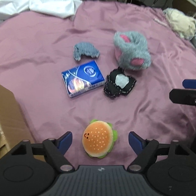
<question>gripper aperture needed for the blue tissue pack near <83, 78>?</question>
<answer>0.070 metres</answer>
<question>How far is the pink bedsheet near <31, 52> from the plush burger near <98, 139>?</question>
<answer>0.262 metres</answer>
